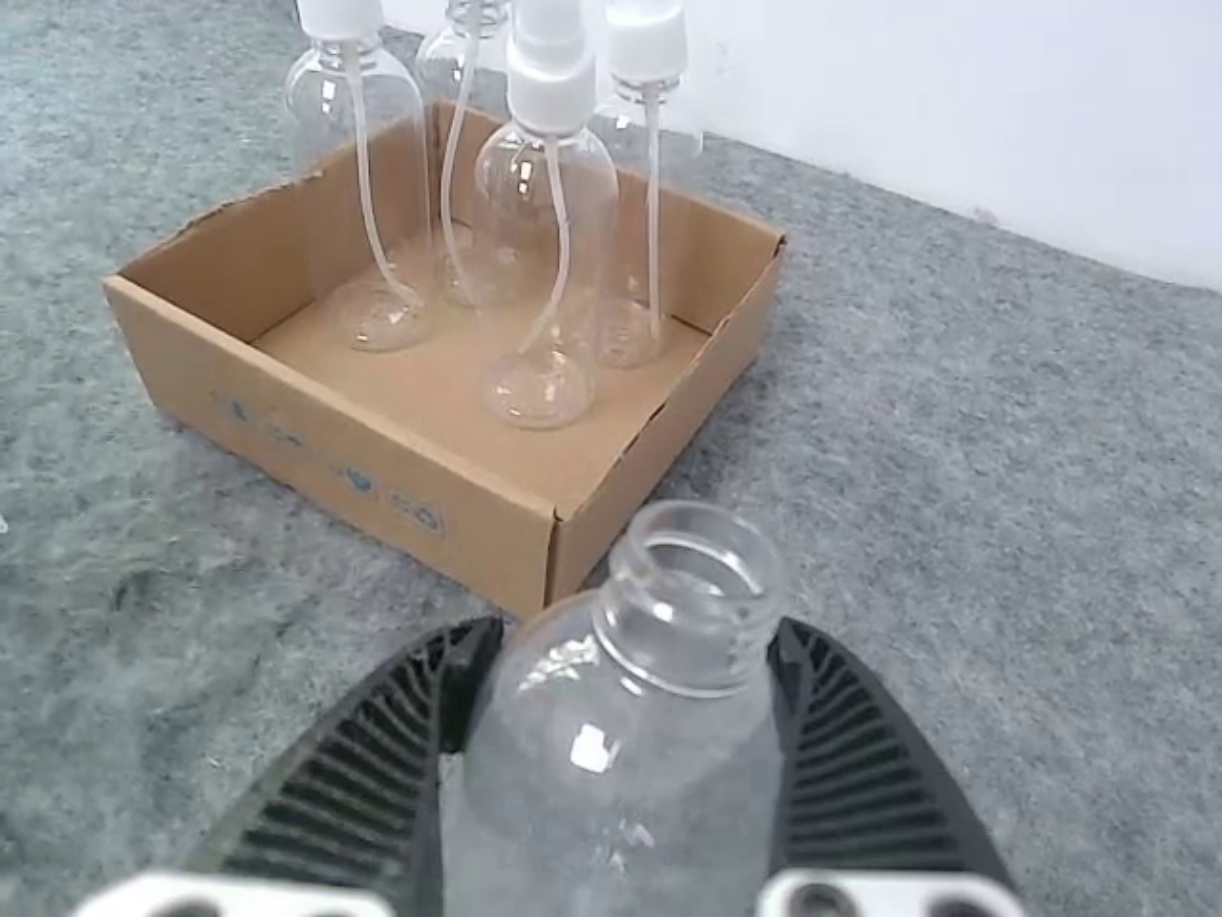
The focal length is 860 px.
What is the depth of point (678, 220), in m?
0.306
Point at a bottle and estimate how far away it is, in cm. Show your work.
Position in the image: (354, 104)
Edges: (298, 182), (426, 163)
Size in the image = √((426 − 298)² + (182 − 163)²) = 129 px
Physical size ≈ 4.1 cm
Depth = focal length × physical size / size in the image = 860 × 4.1 / 129 = 27.3 cm
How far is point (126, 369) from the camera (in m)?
0.297
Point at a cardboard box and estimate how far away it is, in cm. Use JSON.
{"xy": [384, 438], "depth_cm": 21.8}
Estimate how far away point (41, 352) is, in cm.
29.8
